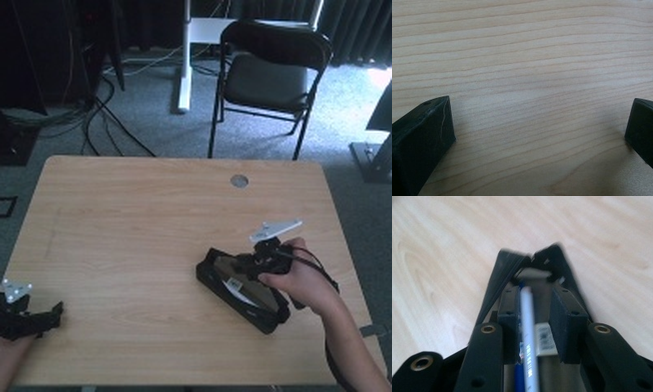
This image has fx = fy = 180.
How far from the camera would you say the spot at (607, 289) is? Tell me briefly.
The spot at (607, 289) lies at roughly 21 cm from the camera.
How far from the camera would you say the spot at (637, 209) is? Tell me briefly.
The spot at (637, 209) lies at roughly 25 cm from the camera.
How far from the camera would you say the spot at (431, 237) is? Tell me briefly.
The spot at (431, 237) lies at roughly 27 cm from the camera.
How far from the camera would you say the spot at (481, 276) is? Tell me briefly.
The spot at (481, 276) lies at roughly 23 cm from the camera.
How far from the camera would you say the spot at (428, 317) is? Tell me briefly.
The spot at (428, 317) lies at roughly 22 cm from the camera.
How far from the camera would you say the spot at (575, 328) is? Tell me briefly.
The spot at (575, 328) lies at roughly 7 cm from the camera.
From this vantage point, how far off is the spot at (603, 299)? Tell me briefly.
From where the picture was taken, the spot at (603, 299) is about 21 cm away.
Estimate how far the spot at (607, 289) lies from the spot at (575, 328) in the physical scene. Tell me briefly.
distance from the spot at (575, 328) to the spot at (607, 289) is roughly 16 cm
